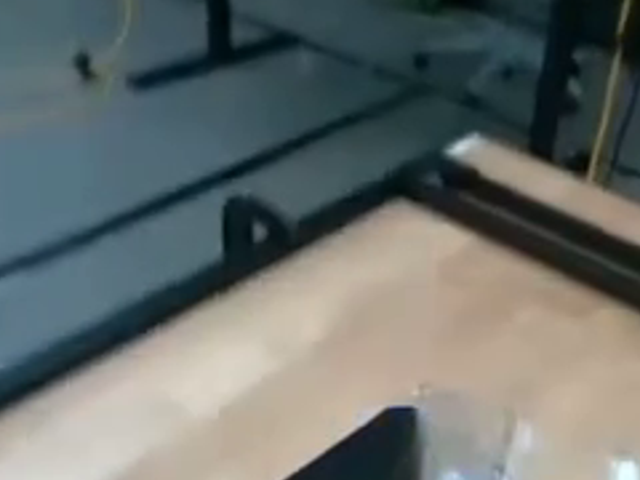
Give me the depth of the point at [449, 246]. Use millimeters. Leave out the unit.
822
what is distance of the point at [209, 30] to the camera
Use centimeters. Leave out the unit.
334
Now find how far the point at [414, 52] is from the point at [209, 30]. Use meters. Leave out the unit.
0.81
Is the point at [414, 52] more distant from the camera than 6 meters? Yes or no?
no
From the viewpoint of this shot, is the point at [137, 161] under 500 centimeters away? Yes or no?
yes
